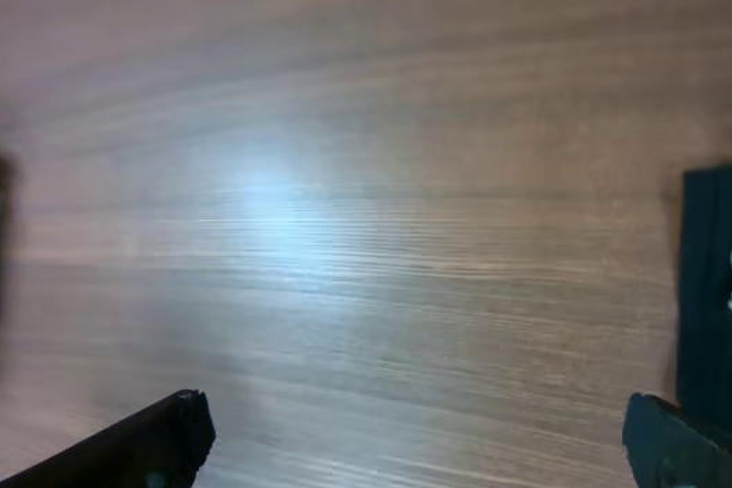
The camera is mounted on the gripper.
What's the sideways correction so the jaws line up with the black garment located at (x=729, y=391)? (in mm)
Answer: right by 154
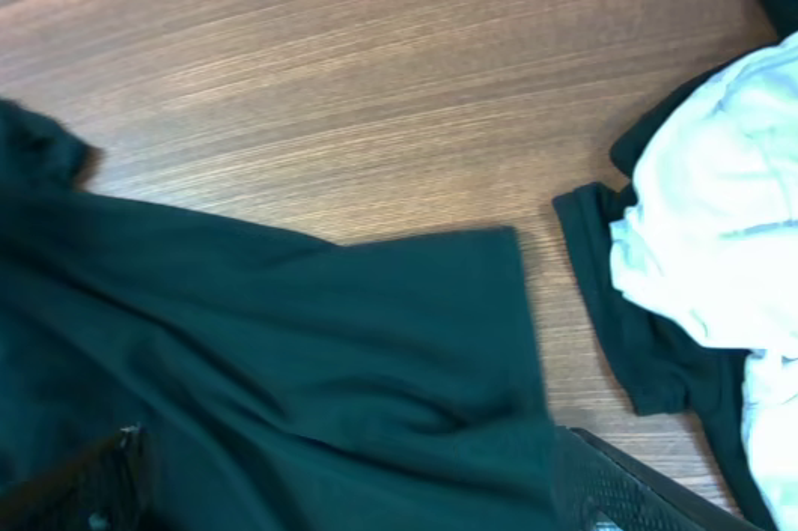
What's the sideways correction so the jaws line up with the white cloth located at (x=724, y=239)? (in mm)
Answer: right by 216
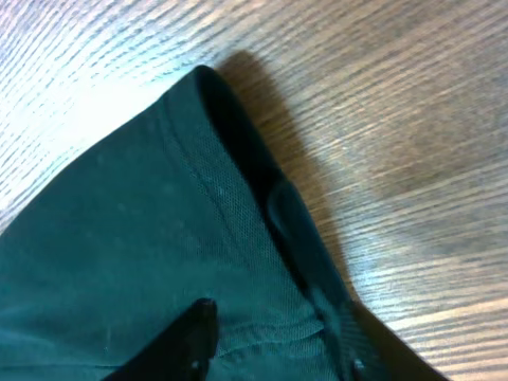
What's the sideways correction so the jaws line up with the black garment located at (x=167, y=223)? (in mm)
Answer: left by 44
